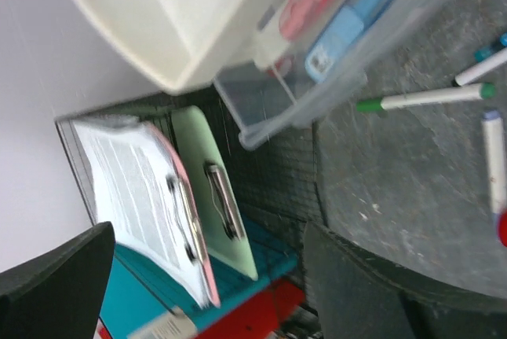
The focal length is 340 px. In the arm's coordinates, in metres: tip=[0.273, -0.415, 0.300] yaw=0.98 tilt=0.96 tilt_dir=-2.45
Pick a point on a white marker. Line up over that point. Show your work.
White marker: pixel (477, 92)
Spot straight below the gripper: (478, 86)
Offset right in the image ≈ 0.001 m
Offset up in the image ≈ -0.004 m
Image right, in the arm's axes = (cos(yaw), sin(yaw)) = (cos(0.98), sin(0.98)) = (0.557, 0.830)
Image up, in the arm's axes = (-sin(yaw), cos(yaw)) = (-0.830, 0.557)
Move = offset right × image right + offset up × image up = 0.001 × (0.557, 0.830) + (-0.004) × (-0.830, 0.557) = (0.004, -0.001) m
New position = tip + move = (0.273, -0.415) + (0.004, -0.001) = (0.277, -0.416) m
Distance to move = √(0.004² + (-0.001)²) = 0.004 m
Already lined up (within 0.02 m)? 0.004 < 0.02, so yes
